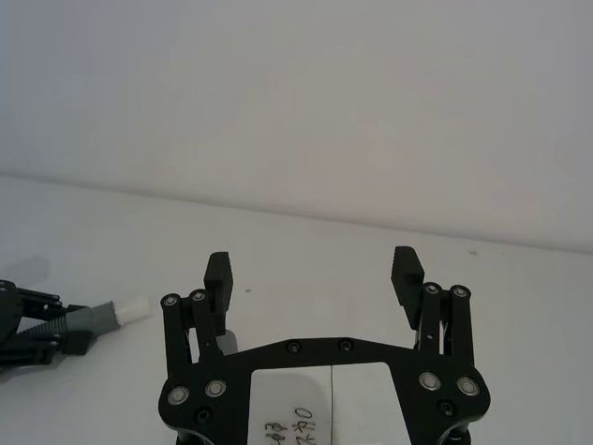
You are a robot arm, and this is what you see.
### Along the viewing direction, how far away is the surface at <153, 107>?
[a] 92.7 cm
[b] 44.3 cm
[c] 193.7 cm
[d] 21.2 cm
[b]

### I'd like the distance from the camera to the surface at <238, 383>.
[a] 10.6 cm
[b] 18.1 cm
[a]

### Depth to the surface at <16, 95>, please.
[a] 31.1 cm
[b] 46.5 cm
[b]

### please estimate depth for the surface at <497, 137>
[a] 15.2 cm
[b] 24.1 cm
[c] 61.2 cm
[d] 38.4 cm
[d]

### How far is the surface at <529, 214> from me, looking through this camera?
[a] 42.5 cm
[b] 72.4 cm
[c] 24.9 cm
[a]

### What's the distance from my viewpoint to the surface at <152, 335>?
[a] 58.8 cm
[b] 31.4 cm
[b]

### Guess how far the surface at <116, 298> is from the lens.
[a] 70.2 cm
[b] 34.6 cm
[b]

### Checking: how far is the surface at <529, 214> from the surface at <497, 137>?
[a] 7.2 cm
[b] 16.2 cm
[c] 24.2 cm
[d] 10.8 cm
[d]

